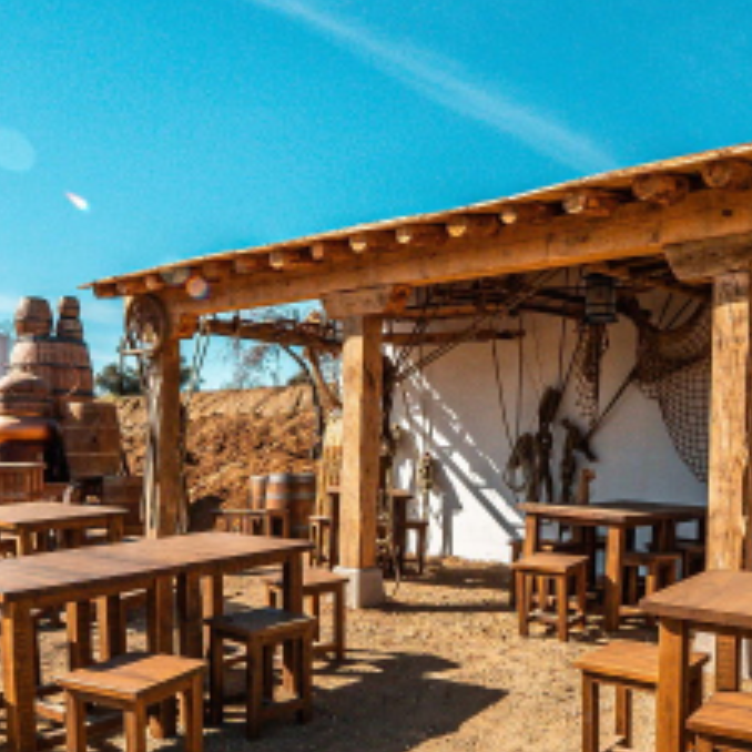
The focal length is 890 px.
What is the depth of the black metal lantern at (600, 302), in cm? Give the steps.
Edge pixels: (600, 273), (600, 325)
Real size ~ 36.3 cm
Size in pixels = 325 - 273 = 52 px
Distance = focal length * real size / size in pixels = 890 * 36.3 / 52 = 621.3 cm
